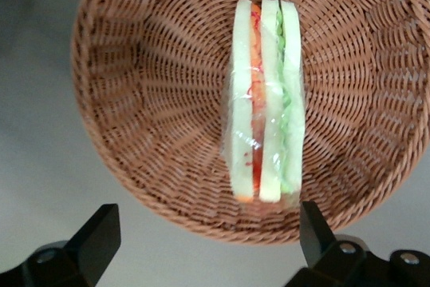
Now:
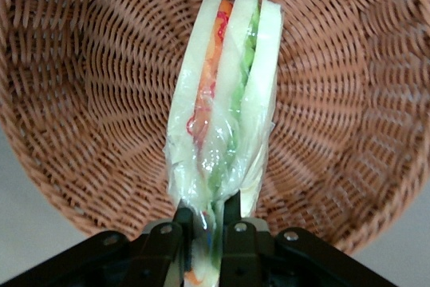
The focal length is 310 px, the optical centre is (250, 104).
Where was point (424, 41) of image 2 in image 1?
[417, 32]
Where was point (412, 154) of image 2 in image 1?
[415, 123]
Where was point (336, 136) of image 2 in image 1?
[352, 115]
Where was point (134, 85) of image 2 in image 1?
[183, 85]
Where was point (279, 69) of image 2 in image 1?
[303, 62]
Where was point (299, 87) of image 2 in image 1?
[319, 76]
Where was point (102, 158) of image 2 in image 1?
[158, 148]
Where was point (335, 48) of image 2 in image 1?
[347, 42]
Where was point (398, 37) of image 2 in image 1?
[397, 30]
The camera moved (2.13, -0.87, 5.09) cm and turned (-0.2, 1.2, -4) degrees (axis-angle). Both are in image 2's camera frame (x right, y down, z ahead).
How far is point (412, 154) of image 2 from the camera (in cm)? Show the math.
In image 1: (415, 123)
Lens distortion: small
With the camera's turn undone = (415, 123) rotated by (0.2, -1.2, 4) degrees = (405, 133)
Shift in y = 133 - 154 = -21 px
Pixels from centre = 133 - 104 = 29 px
Depth = (focal length × move down - pixels from centre × move ahead) / shift = (310 × (-0.87) - 29 × 5.09) / (-21) = (-269.7 - 147.61) / (-21) = -417.31 / (-21) = 19.9 cm
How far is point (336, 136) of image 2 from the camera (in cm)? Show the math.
In image 1: (352, 115)
Lens distortion: small
With the camera's turn undone = (352, 115) rotated by (0.2, -1.2, 4) degrees = (344, 121)
Shift in y = 121 - 136 = -15 px
Pixels from centre = 121 - 104 = 17 px
Depth = (focal length × move down - pixels from centre × move ahead) / shift = (310 × (-0.87) - 17 × 5.09) / (-15) = (-269.7 - 86.53) / (-15) = -356.23 / (-15) = 23.7 cm
